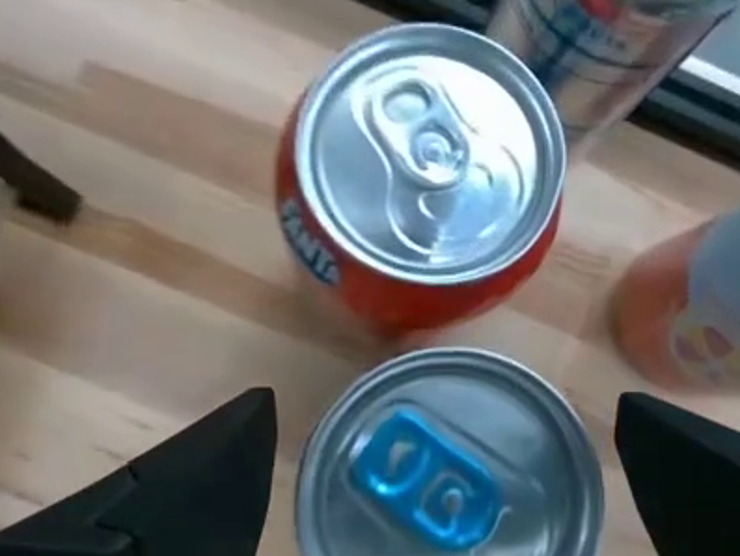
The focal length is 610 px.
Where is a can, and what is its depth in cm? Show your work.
Position in the image: (450, 502)
Opposite edges: (297, 497), (602, 497)
Size in the image = 602 - 297 = 305 px
Real size ≈ 5.2 cm
Distance = focal length * real size / size in the image = 610 * 5.2 / 305 = 10.4 cm
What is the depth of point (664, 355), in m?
0.215
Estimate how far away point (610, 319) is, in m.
0.249
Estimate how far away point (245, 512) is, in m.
0.087
